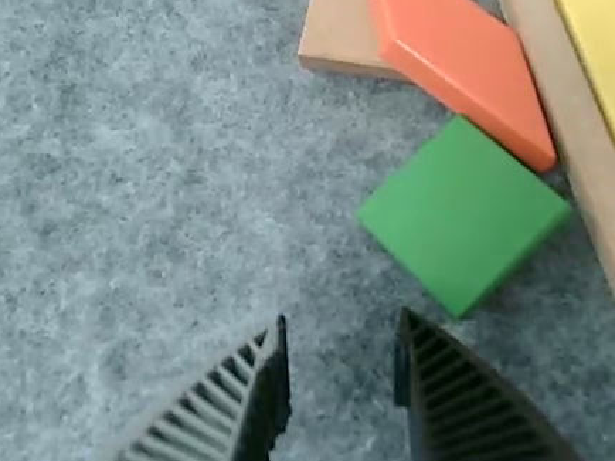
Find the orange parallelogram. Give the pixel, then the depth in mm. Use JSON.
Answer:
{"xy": [452, 46], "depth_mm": 145}

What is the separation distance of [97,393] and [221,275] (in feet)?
0.13

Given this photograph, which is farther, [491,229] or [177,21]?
[177,21]

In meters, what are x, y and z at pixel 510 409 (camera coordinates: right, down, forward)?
(0.031, 0.027, 0.097)

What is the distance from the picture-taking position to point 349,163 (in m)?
0.16

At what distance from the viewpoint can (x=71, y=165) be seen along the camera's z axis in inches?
6.64

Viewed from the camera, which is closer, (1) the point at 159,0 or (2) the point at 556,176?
(2) the point at 556,176

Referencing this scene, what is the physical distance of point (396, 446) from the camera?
5.59 inches

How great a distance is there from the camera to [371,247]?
15.1 centimetres

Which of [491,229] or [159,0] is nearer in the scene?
[491,229]

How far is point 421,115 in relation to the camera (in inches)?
6.17

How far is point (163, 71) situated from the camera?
171 millimetres

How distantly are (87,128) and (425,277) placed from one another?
0.10 metres

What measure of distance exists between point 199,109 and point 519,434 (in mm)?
112

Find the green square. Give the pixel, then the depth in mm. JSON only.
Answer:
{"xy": [465, 214], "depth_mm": 133}

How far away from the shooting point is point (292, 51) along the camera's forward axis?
166 millimetres

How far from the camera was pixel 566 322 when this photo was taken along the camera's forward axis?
0.449ft

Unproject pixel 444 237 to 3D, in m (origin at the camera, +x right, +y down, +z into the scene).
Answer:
(0.029, 0.001, 0.133)

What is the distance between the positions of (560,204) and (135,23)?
0.391 ft
